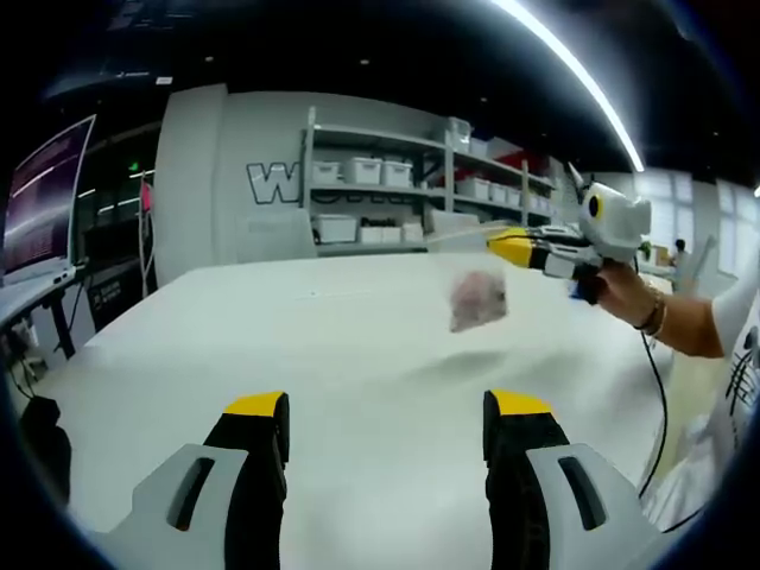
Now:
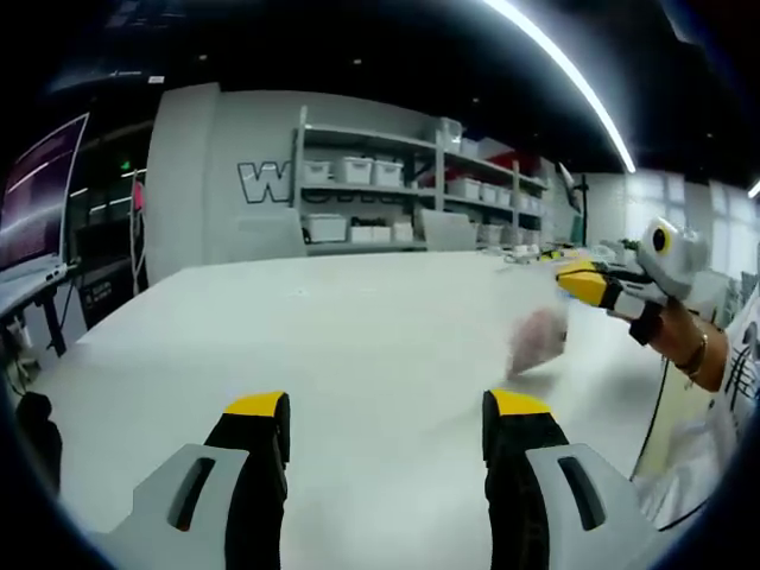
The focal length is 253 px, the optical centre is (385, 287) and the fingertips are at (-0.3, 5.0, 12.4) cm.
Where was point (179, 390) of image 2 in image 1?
[187, 394]
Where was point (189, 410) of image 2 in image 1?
[197, 415]
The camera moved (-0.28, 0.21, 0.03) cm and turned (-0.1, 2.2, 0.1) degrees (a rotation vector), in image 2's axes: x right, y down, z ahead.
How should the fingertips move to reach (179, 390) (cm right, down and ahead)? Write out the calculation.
Same point in image 1: (187, 394)
Lens distortion: too large to triangulate
Depth by eye ≈ 19.8 cm
Right of the camera ≈ -23.5 cm
Down from the camera ≈ 11.7 cm
From the fingertips = (right, down, depth) − fingertips = (-23.5, 11.7, 19.8) − (-0.3, 5.0, 12.4) = (-23.2, 6.7, 7.4) cm
Is that point where the fingertips would close? no
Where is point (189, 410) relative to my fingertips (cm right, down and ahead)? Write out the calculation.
Same point in image 1: (197, 415)
Lens distortion: too large to triangulate
Depth by eye ≈ 17.5 cm
Right of the camera ≈ -20.0 cm
Down from the camera ≈ 12.5 cm
From the fingertips = (right, down, depth) − fingertips = (-20.0, 12.5, 17.5) − (-0.3, 5.0, 12.4) = (-19.7, 7.5, 5.1) cm
Is that point where the fingertips would close? no
